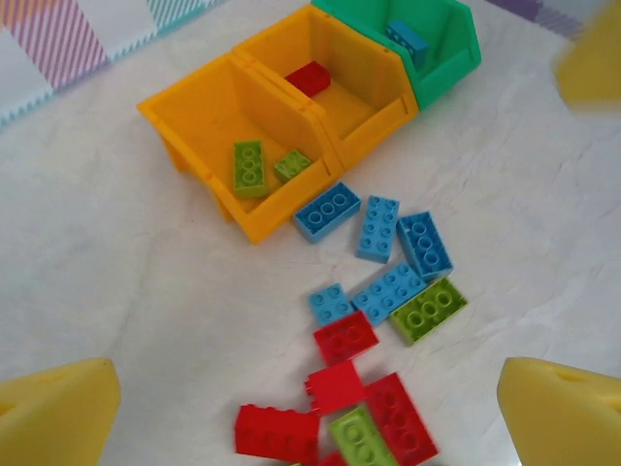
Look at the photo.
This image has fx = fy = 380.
[request] To move the small green cube at pixel (250, 184) onto the spot of the red lego at pixel (391, 407) by the shortest path, which way does it go in the image, left or right?
[reply] Right.
[request] Would the left-right distance between the red lego at pixel (391, 407) and the small green cube at pixel (250, 184) start shrinking if the red lego at pixel (391, 407) rolled toward the left of the picture?
[reply] Yes.
[request] Which side, left or right, should the arm veer to avoid clipping the lime green lego at pixel (432, 306)?
[reply] Left.
